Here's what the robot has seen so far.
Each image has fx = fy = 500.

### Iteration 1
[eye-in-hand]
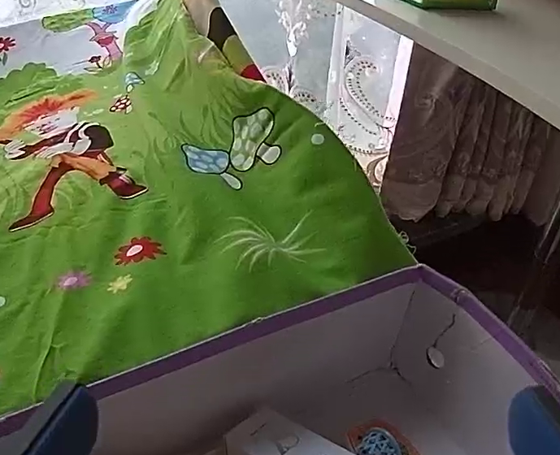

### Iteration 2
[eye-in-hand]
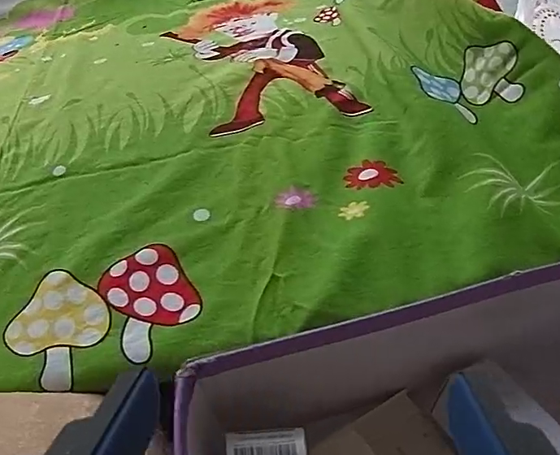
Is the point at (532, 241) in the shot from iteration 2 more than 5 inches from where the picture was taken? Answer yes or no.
yes

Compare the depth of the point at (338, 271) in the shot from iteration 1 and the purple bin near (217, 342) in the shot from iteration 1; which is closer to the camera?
the purple bin near (217, 342) in the shot from iteration 1

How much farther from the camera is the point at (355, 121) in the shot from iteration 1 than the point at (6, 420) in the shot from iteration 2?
34.1 inches

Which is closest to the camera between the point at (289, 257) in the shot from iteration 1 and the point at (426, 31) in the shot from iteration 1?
the point at (289, 257) in the shot from iteration 1

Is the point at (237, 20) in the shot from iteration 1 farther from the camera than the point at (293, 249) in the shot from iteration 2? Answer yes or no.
yes

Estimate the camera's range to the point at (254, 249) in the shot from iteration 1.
13.1 inches

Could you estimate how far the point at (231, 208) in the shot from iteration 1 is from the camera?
14.3 inches

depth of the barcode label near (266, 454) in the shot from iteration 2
9.0 inches

